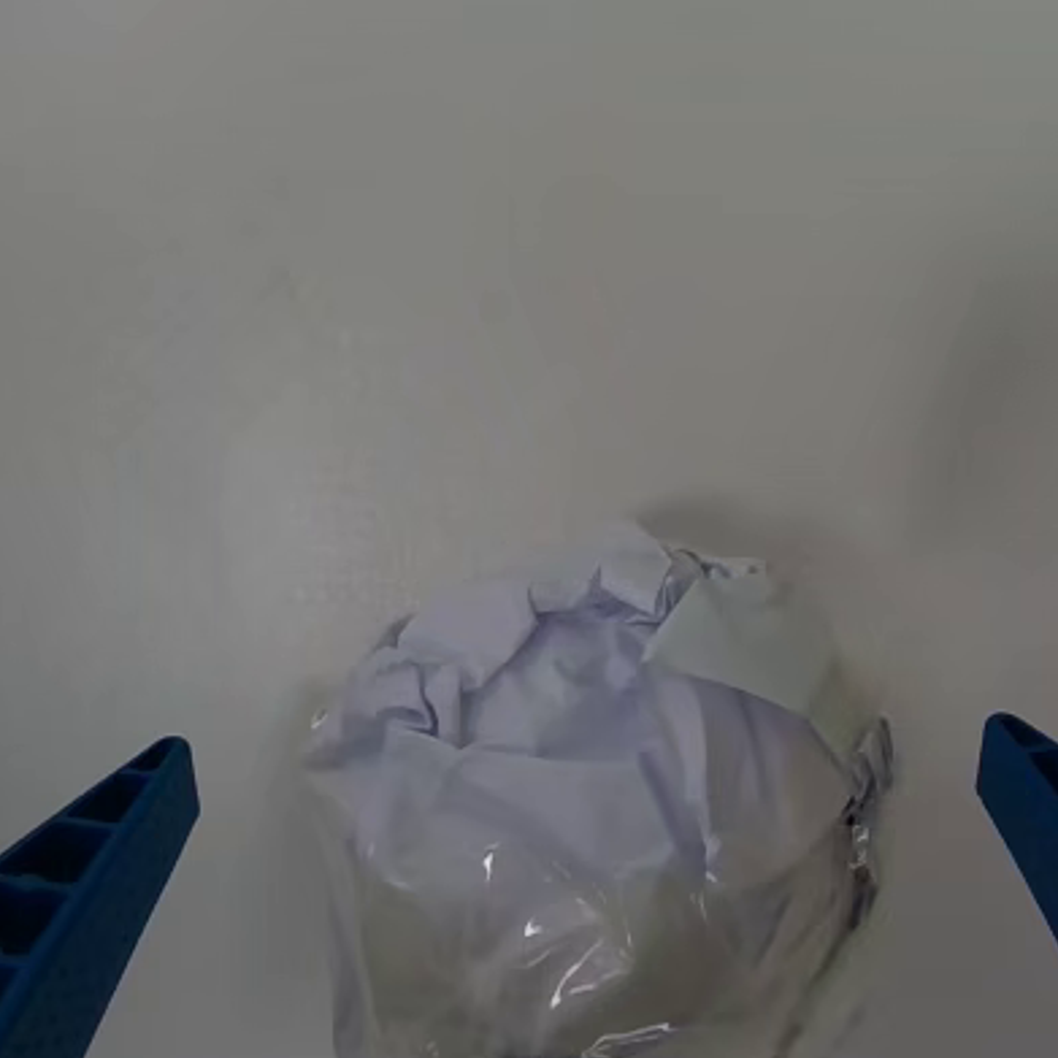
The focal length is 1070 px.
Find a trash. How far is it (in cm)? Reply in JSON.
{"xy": [593, 883], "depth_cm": 9.9}
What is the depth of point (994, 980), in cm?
16.5
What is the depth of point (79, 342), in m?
0.173
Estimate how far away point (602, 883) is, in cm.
9.9
